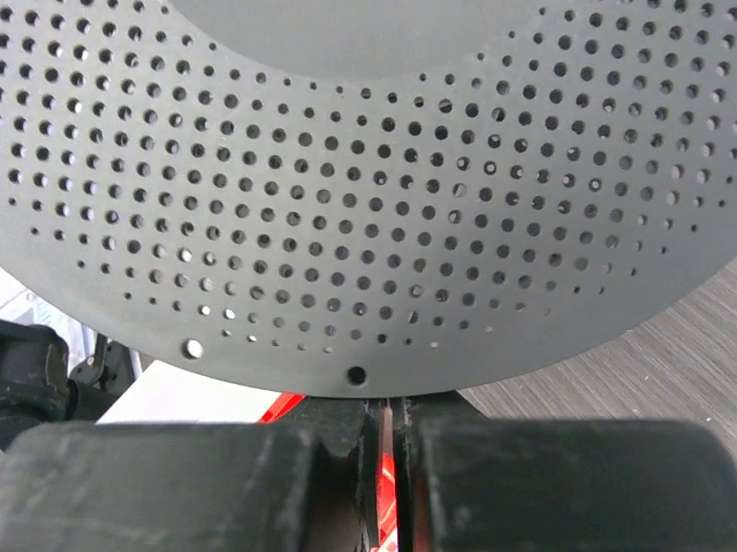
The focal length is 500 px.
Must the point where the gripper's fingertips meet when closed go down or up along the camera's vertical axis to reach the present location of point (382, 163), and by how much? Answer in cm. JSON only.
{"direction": "up", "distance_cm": 3.9}

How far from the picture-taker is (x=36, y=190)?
0.286 ft

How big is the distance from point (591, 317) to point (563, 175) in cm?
2.6

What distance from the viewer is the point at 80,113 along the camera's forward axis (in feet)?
0.279

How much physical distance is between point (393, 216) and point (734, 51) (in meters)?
0.061

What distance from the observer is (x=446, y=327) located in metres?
0.088

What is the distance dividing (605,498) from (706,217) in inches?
2.73

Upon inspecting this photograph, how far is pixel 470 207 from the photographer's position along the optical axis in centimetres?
8.3

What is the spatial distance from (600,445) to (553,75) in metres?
0.064

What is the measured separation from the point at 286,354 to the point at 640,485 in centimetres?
6.8

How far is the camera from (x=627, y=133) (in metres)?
0.080

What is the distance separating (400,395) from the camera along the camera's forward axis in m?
0.092

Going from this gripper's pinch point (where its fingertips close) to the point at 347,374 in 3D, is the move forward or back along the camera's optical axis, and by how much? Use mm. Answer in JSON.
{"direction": "back", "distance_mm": 57}

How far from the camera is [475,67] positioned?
0.260 ft

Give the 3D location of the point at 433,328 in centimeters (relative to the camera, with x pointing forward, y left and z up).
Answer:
(8.8, -1.2, -0.9)

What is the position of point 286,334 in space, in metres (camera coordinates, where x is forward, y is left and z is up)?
(0.090, 0.014, -0.010)

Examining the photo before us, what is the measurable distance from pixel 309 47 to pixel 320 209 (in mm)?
26

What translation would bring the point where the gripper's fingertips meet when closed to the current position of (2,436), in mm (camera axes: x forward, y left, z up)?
(236, 280, -101)

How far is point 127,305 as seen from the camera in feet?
0.298

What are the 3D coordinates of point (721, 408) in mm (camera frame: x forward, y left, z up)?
(301, -226, -85)

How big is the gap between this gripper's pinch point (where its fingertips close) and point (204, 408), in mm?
347

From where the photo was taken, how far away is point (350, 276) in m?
0.086
